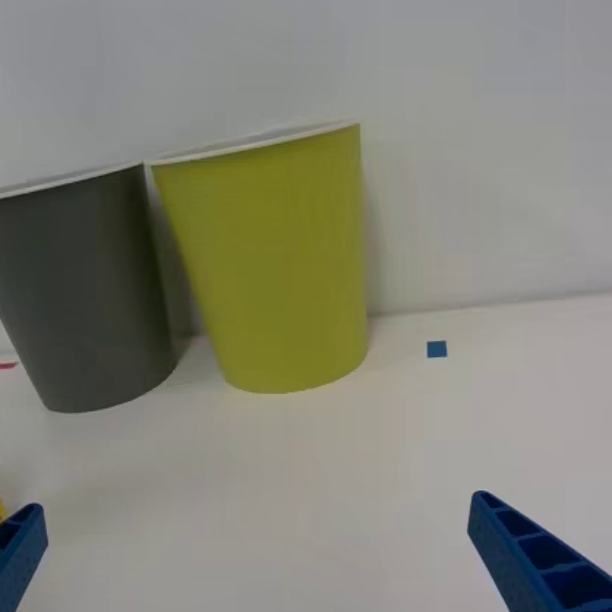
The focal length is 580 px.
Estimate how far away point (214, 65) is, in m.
0.605
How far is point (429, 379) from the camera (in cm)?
53.3
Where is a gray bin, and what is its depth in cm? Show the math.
Pixel: (75, 287)
Edge pixels: (44, 181), (117, 405)
Span in the image = sqrt((117 - 44)^2 + (405 - 181)^2) = 236 px
Physical span ≈ 23.8 cm
Distance from the camera = focal length * physical span / span in the image = 580 * 23.8 / 236 = 58.5 cm
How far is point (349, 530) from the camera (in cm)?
37.2
